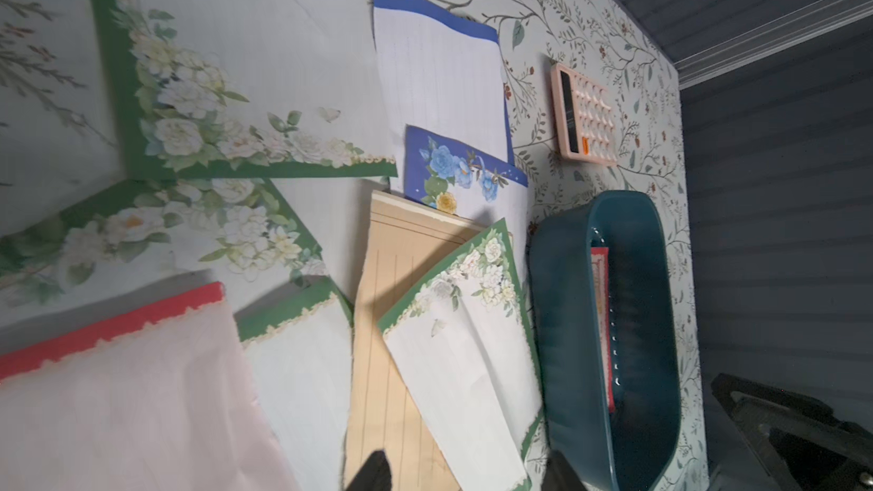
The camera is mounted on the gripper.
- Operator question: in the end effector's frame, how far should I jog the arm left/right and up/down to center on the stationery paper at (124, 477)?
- It's 12.6 centimetres to the left and 3.7 centimetres down in the gripper's frame.
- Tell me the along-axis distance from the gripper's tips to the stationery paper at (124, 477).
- Something like 2.3 centimetres.
